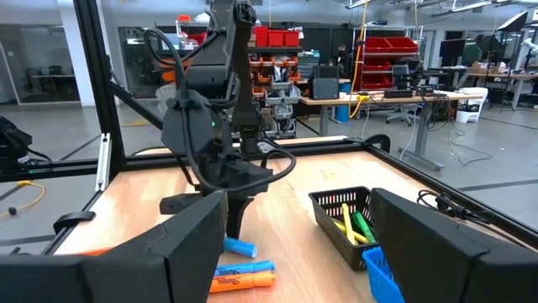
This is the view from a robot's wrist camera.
Q1. How far is the marker at (224, 283) displaced sideways from the gripper fingers?
A1. 6.9 centimetres left.

Q2. How much approach distance remains between the fingertips and the marker at (224, 283)?
A2. 16.7 centimetres.

